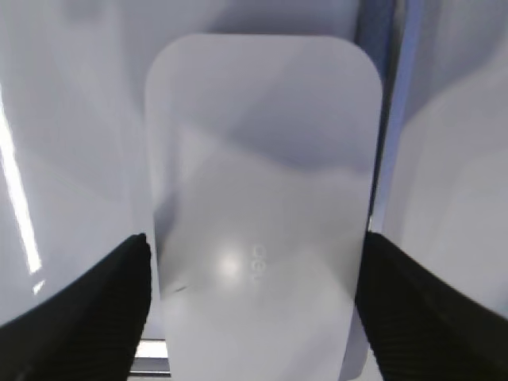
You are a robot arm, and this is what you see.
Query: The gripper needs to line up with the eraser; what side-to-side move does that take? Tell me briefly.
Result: 0.3 centimetres to the right, more or less.
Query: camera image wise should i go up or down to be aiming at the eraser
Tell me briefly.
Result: Move the hand up.
